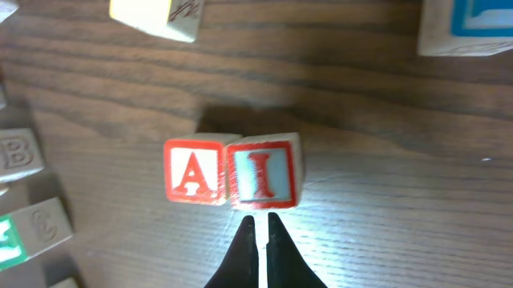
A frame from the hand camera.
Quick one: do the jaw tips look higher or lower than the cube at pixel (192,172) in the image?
The jaw tips are lower in the image.
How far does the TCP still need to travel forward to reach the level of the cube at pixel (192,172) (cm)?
The cube at pixel (192,172): 3.0cm.
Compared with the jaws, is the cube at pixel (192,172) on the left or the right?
Should be left.
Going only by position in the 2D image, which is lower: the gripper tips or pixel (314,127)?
The gripper tips are lower in the 2D image.
